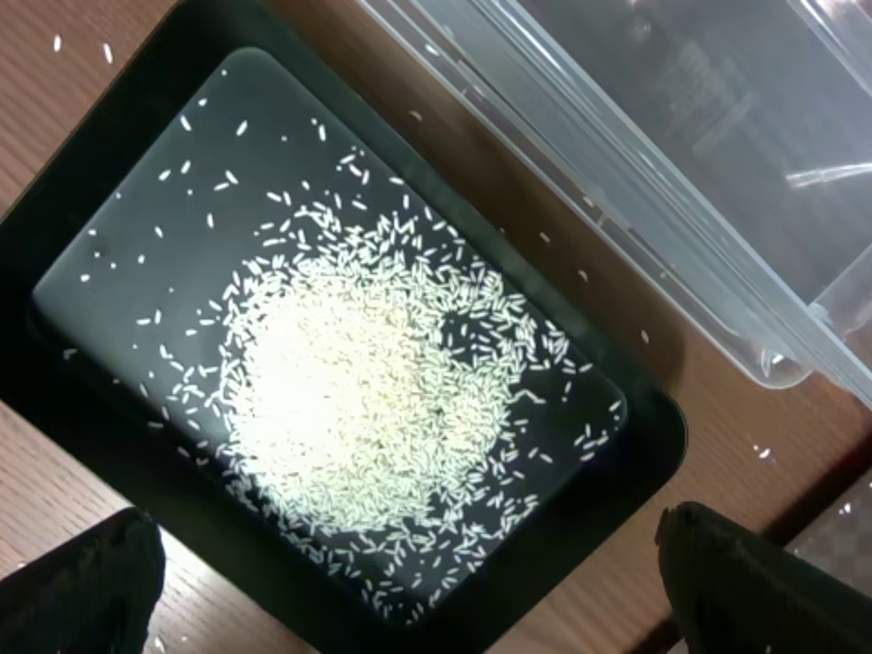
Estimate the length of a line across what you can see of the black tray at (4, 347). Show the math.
True size ≈ 27.9 cm
Edge pixels: (68, 143), (542, 596)
Size in pixels = √((542 − 68)² + (596 − 143)²) = 656 px
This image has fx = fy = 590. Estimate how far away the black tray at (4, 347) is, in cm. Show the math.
Depth = focal length × true size ÷ size in pixels = 590 × 27.9 ÷ 656 = 25.1 cm
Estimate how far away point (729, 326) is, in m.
0.277
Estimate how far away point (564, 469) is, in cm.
29.0
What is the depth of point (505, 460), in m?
0.287
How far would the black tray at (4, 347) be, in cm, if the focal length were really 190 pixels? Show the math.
Depth = focal length × true size ÷ size in pixels = 190 × 27.9 ÷ 656 = 8.1 cm
